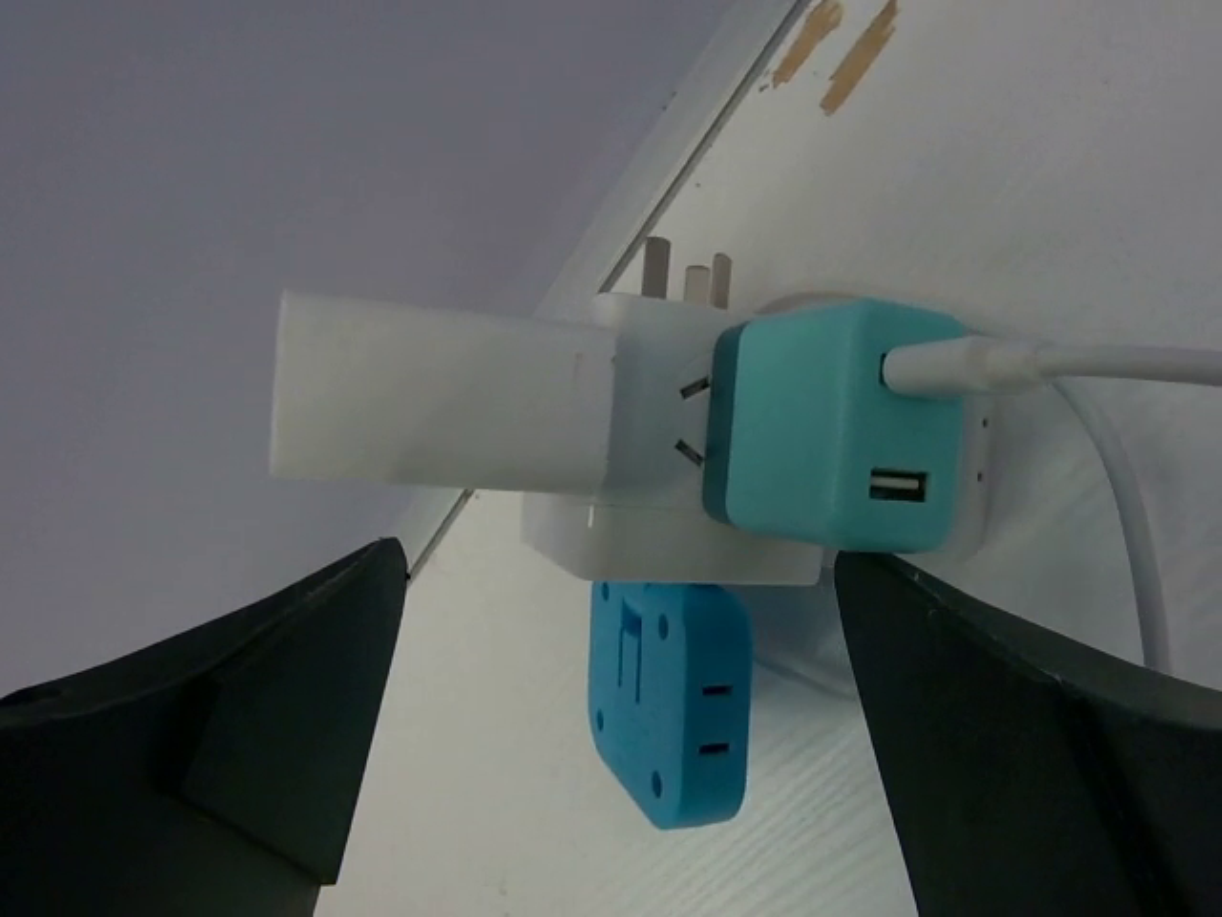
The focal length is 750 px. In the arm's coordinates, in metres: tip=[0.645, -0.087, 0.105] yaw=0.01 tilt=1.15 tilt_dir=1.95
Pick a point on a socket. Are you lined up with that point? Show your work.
Socket: pixel (657, 541)
Where the gripper would land, going straight down: (620, 560)
Gap right in the picture ~ 0.004 m
Gap up in the picture ~ 0.004 m
Picture right, in the arm's axes = (cos(yaw), sin(yaw)) = (cos(0.01), sin(0.01)) = (1.000, 0.010)
Picture up, in the arm's axes = (-sin(yaw), cos(yaw)) = (-0.010, 1.000)
Move = gap right * picture right + gap up * picture up = 0.004 * (1.000, 0.010) + 0.004 * (-0.010, 1.000) = (0.004, 0.004) m
New position = tip + move = (0.645, -0.087) + (0.004, 0.004) = (0.649, -0.083) m
Distance to move = sqrt(0.004**2 + 0.004**2) = 0.006 m
Lined up (within 0.02 m)? 0.006 < 0.02, so yes
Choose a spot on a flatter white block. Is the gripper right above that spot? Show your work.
Flatter white block: pixel (440, 392)
Where the gripper would land, going straight down: (620, 560)
Gap right in the picture ~ -0.002 m
Gap up in the picture ~ 0.026 m
Picture right, in the arm's axes = (cos(yaw), sin(yaw)) = (cos(0.01), sin(0.01)) = (1.000, 0.010)
Picture up, in the arm's axes = (-sin(yaw), cos(yaw)) = (-0.010, 1.000)
Move = gap right * picture right + gap up * picture up = -0.002 * (1.000, 0.010) + 0.026 * (-0.010, 1.000) = (-0.002, 0.026) m
New position = tip + move = (0.645, -0.087) + (-0.002, 0.026) = (0.643, -0.061) m
Distance to move = sqrt((-0.002)**2 + 0.026**2) = 0.026 m
Lined up (within 0.02 m)? 0.026 >= 0.02, so no
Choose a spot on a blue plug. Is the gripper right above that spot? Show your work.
Blue plug: pixel (674, 698)
Where the gripper would land, going straight down: (620, 560)
Gap right in the picture ~ 0.001 m
Gap up in the picture ~ -0.028 m
Picture right, in the arm's axes = (cos(yaw), sin(yaw)) = (cos(0.01), sin(0.01)) = (1.000, 0.010)
Picture up, in the arm's axes = (-sin(yaw), cos(yaw)) = (-0.010, 1.000)
Move = gap right * picture right + gap up * picture up = 0.001 * (1.000, 0.010) + (-0.028) * (-0.010, 1.000) = (0.001, -0.028) m
New position = tip + move = (0.645, -0.087) + (0.001, -0.028) = (0.646, -0.115) m
Distance to move = sqrt(0.001**2 + (-0.028)**2) = 0.028 m
Lined up (within 0.02 m)? 0.028 >= 0.02, so no
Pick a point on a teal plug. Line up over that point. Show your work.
Teal plug: pixel (841, 430)
Where the gripper would land, going straight down: (620, 560)
Gap right in the picture ~ 0.050 m
Gap up in the picture ~ 0.019 m
Picture right, in the arm's axes = (cos(yaw), sin(yaw)) = (cos(0.01), sin(0.01)) = (1.000, 0.010)
Picture up, in the arm's axes = (-sin(yaw), cos(yaw)) = (-0.010, 1.000)
Move = gap right * picture right + gap up * picture up = 0.050 * (1.000, 0.010) + 0.019 * (-0.010, 1.000) = (0.050, 0.019) m
New position = tip + move = (0.645, -0.087) + (0.050, 0.019) = (0.695, -0.068) m
Distance to move = sqrt(0.050**2 + 0.019**2) = 0.053 m
Already lined up (within 0.02 m)? 0.053 >= 0.02, so no
